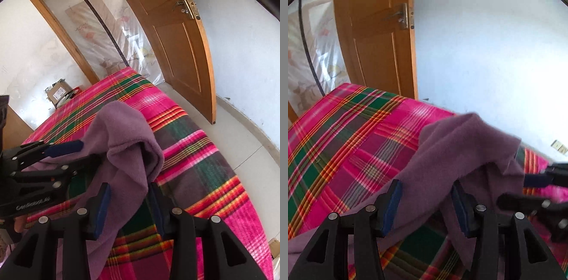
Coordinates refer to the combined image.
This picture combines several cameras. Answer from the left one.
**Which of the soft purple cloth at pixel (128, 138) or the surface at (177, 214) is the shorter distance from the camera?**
The surface at (177, 214) is closest.

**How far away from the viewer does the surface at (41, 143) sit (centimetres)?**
About 16.8 centimetres from the camera.

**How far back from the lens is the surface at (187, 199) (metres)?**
Close to 0.114 metres.

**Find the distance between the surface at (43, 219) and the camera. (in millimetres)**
Its depth is about 55 millimetres.

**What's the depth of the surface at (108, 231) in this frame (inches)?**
4.1 inches from the camera.

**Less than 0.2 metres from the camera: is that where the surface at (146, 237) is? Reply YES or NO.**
YES.

